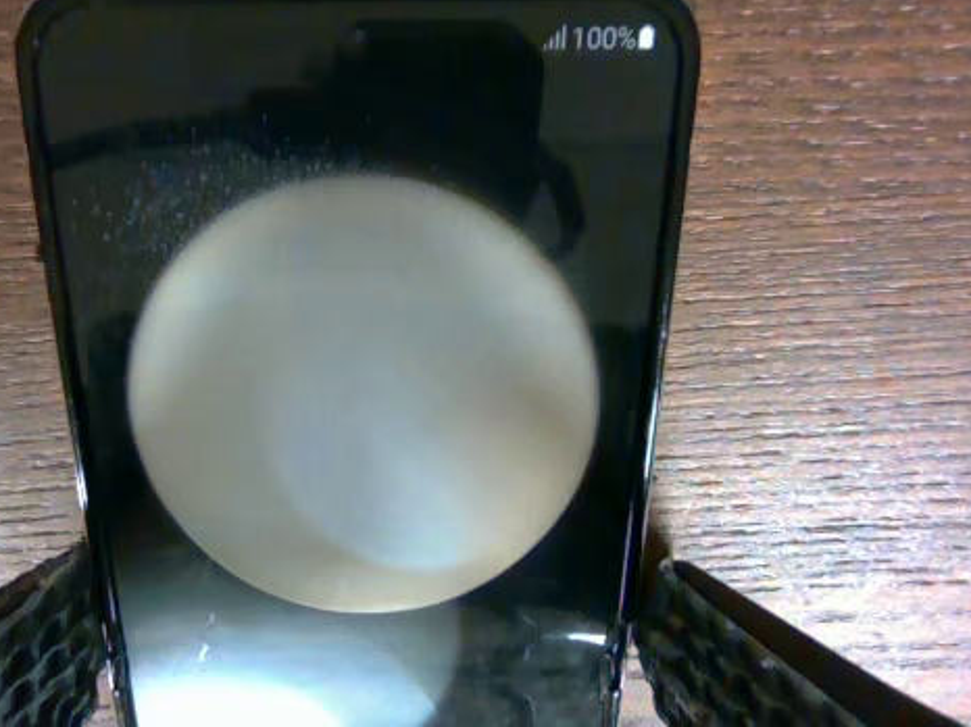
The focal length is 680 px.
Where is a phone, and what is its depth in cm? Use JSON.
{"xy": [215, 90], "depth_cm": 7.5}
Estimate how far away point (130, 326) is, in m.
0.081
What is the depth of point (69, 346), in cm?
8.3
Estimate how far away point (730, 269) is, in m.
0.084
